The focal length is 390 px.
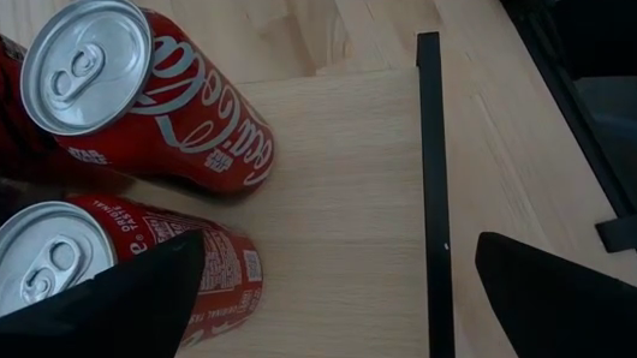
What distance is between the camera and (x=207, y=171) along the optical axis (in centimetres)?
17.5

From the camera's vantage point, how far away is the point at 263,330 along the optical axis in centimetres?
22.1

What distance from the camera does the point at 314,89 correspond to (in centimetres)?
24.8

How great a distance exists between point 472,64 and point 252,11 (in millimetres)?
249

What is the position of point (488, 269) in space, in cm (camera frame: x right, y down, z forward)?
(4.5, 2.4, 10.2)

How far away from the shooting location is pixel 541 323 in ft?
0.271

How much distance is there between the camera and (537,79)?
36.5 centimetres

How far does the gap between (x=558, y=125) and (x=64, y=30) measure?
37.5cm

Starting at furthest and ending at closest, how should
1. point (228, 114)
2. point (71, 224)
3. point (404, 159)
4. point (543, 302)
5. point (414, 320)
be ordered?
point (404, 159) → point (414, 320) → point (228, 114) → point (71, 224) → point (543, 302)

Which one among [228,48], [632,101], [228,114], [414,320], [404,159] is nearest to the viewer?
[228,114]

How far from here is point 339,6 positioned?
426 millimetres

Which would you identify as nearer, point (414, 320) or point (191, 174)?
point (191, 174)

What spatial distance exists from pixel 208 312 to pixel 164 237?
0.042 meters

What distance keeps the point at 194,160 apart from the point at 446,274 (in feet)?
0.400

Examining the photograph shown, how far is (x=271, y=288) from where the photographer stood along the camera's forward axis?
8.86 inches

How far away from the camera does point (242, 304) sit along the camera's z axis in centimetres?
19.1

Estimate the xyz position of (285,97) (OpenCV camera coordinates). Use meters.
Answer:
(-0.021, -0.052, 0.251)

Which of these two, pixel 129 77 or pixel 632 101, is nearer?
pixel 129 77

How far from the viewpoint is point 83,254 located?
0.380 ft

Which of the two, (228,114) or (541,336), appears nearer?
(541,336)

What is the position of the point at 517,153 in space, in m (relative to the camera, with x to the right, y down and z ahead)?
(0.179, -0.023, 0.354)

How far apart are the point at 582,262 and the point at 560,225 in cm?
3.4
